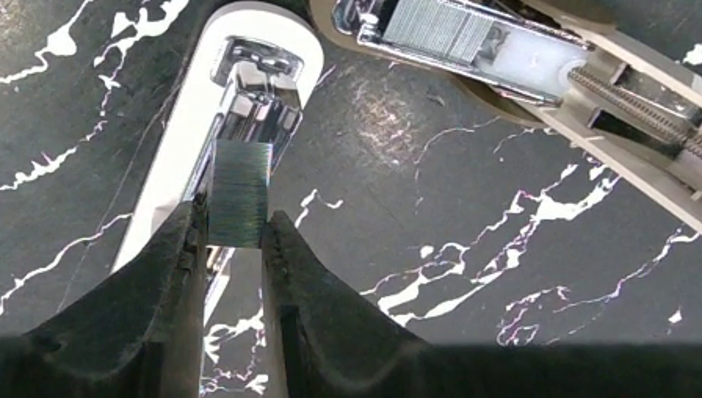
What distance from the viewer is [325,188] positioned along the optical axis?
7.66 inches

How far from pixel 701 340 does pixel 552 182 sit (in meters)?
0.102

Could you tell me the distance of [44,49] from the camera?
153mm

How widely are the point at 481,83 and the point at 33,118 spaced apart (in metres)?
0.112

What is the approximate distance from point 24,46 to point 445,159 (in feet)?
0.381

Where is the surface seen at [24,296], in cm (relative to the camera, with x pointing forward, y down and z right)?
(20.0, 3.1, -10.1)

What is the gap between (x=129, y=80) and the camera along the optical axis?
0.533ft

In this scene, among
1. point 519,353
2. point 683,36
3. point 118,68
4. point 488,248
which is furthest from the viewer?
point 488,248

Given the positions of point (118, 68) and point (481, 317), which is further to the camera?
point (481, 317)

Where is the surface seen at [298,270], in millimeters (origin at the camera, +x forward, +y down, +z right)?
(104, 11, -8)

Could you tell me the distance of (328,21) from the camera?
0.154 metres

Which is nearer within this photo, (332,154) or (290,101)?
(290,101)

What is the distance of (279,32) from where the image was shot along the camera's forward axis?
153 mm

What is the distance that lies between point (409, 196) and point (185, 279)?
0.365 ft

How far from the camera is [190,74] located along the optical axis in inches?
6.24

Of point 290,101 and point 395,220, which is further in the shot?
point 395,220

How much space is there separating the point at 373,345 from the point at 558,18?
10.1 centimetres

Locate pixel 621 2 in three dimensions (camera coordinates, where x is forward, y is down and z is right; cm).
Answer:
(17.5, -4.9, 6.6)

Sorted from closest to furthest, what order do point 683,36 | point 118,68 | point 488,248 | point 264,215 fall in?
point 264,215 < point 118,68 < point 683,36 < point 488,248

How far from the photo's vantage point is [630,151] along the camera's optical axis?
154 millimetres

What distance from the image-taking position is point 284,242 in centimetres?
11.7

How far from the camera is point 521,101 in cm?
16.2

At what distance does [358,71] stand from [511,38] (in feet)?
0.127
